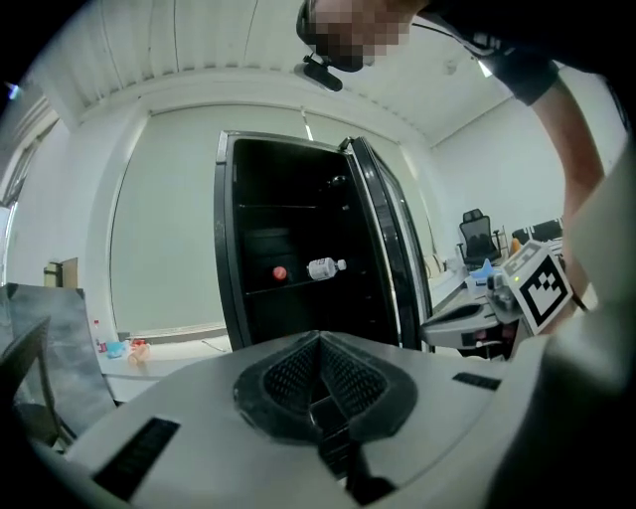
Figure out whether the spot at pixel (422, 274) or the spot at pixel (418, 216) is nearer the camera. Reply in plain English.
Looks like the spot at pixel (422, 274).
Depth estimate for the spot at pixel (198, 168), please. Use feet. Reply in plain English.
Approximately 2.8 feet.
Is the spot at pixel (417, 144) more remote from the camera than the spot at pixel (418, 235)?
yes
